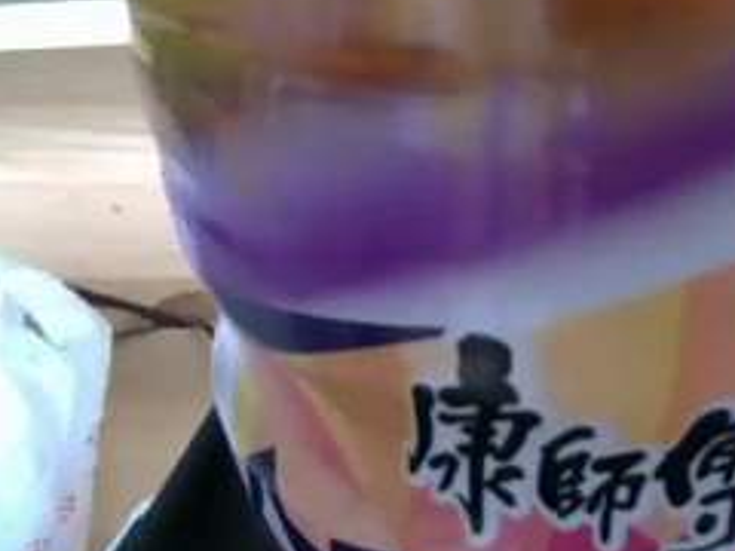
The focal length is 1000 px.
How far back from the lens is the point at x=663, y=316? The camera is 59 millimeters from the point at x=663, y=316.
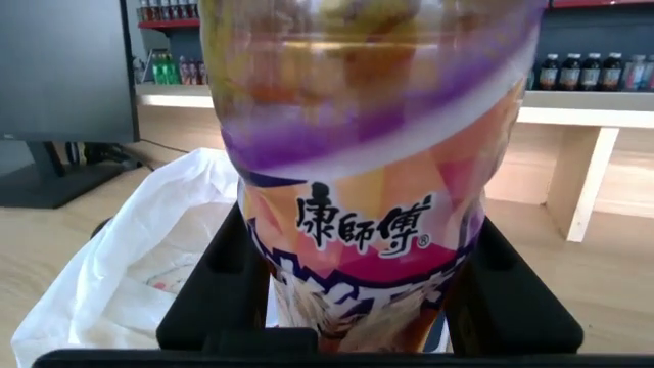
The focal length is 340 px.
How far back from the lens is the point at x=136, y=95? The camera is 598 millimeters from the point at x=136, y=95.
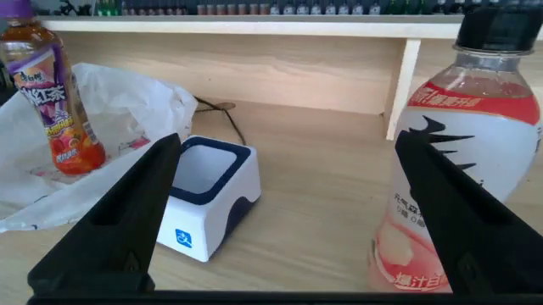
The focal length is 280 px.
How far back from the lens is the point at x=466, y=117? The camera is 133 millimeters from the point at x=466, y=117.
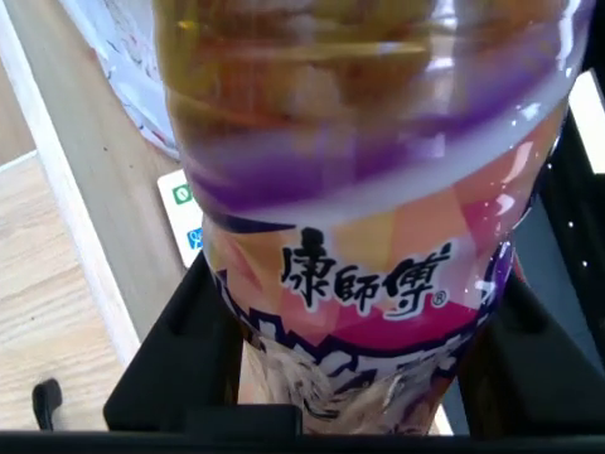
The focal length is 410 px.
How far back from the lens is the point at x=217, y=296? The camera is 90 millimeters from the point at x=217, y=296.
